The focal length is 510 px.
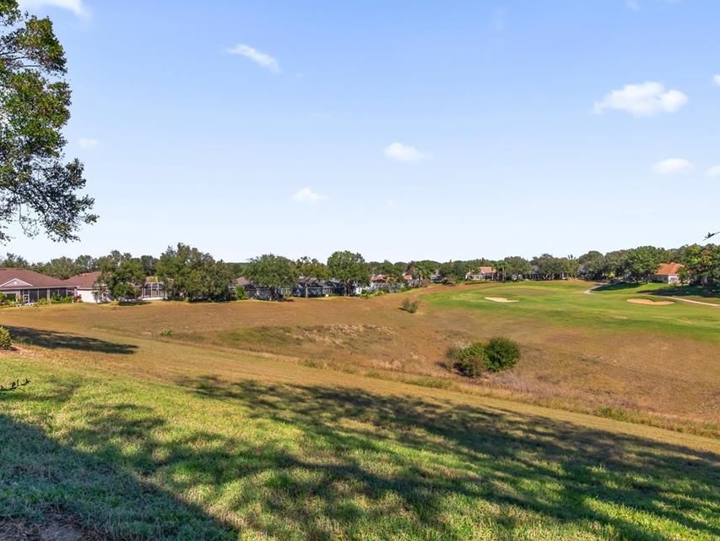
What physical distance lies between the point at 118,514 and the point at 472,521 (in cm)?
344

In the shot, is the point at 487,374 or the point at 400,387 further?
the point at 487,374

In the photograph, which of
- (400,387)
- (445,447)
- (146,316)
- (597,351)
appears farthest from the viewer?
(146,316)

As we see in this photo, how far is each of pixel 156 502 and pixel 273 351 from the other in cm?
3280

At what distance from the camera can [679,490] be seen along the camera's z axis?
8.58 m

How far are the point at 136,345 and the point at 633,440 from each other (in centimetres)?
2492

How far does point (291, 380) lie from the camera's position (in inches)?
826

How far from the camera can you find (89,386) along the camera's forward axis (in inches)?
439

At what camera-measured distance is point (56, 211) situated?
2023 centimetres

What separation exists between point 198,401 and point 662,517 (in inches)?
351

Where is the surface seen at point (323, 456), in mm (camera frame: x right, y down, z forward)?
(-548, 2764, 7544)

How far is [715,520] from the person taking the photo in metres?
6.79

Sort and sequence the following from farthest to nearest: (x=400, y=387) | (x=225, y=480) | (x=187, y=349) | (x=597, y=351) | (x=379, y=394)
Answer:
(x=597, y=351) → (x=187, y=349) → (x=400, y=387) → (x=379, y=394) → (x=225, y=480)

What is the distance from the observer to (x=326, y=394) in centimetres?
1848

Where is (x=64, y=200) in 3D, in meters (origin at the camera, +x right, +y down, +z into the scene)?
(-12.15, -2.86, 20.32)

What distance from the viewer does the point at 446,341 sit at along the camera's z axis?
170ft

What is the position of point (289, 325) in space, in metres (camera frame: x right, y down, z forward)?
(-7.34, 5.70, 51.92)

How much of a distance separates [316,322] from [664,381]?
110 feet

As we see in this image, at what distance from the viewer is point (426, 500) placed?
5.76 meters

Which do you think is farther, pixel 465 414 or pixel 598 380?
pixel 598 380

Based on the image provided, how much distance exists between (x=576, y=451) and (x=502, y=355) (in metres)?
25.8

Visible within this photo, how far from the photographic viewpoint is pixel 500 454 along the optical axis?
10.6m
